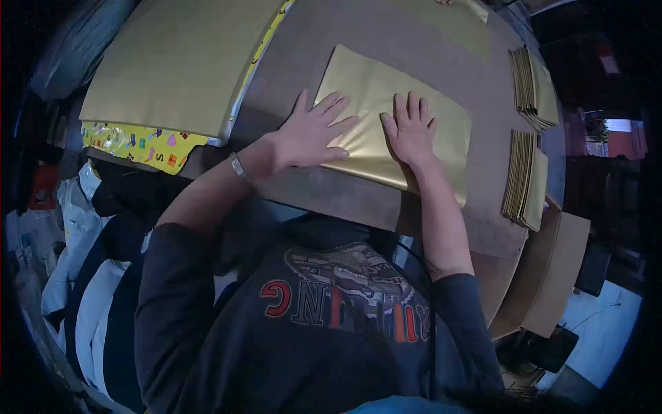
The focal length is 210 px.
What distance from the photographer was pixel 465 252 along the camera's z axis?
286 millimetres

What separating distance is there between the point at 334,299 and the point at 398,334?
0.245 feet

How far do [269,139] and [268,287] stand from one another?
7.78 inches

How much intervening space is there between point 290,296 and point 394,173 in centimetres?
28.3

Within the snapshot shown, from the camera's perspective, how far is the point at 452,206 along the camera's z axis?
0.308 m

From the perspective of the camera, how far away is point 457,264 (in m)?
0.280

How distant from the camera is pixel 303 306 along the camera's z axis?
6.90 inches

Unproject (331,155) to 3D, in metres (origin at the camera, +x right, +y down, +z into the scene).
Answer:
(0.001, -0.087, 0.342)

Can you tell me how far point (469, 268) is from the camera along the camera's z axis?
277 millimetres

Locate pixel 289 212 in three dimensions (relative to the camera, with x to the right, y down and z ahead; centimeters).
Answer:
(-8.5, 1.0, 43.3)

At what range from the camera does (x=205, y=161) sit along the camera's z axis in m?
0.322

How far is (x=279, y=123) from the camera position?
0.329m

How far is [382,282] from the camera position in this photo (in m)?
0.225

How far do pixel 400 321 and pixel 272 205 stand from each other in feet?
1.094

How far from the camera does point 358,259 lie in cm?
29.4

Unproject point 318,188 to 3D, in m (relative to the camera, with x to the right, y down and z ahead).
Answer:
(-0.021, -0.034, 0.369)
